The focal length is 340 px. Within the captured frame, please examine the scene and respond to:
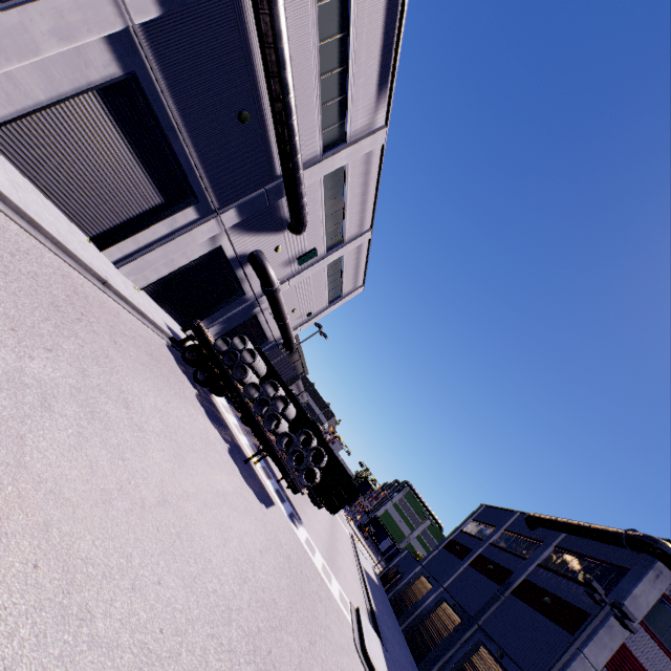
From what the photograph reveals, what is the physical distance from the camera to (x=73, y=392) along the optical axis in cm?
602

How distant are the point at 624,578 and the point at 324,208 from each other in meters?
25.8

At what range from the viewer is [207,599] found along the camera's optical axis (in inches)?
229

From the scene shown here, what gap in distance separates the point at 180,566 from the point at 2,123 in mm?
11855

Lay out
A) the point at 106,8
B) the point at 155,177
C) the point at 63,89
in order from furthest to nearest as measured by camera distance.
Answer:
the point at 155,177 > the point at 63,89 > the point at 106,8

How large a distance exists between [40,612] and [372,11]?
18.2 metres

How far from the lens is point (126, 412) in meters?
7.43

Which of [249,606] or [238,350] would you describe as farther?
[238,350]

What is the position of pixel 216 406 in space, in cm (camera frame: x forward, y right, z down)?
(1708, -606, 360)

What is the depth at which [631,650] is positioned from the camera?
15867 mm

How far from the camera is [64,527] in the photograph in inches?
159

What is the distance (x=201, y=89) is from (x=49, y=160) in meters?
5.28

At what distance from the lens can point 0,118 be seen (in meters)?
8.86

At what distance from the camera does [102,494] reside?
5.03m

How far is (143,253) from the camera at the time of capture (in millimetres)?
14570

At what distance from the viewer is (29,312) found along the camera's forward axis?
6336 millimetres

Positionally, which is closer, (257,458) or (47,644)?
(47,644)

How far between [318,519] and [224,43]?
92.1 ft

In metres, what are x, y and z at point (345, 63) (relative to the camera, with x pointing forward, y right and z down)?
(13.81, 0.41, -11.20)

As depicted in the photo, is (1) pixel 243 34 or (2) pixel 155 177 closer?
(1) pixel 243 34

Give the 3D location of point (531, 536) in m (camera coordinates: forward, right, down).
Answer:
(27.36, 15.95, 16.37)

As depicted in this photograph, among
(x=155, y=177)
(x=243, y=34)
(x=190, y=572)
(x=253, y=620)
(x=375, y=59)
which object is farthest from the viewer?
(x=375, y=59)

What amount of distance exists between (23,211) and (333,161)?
1306cm
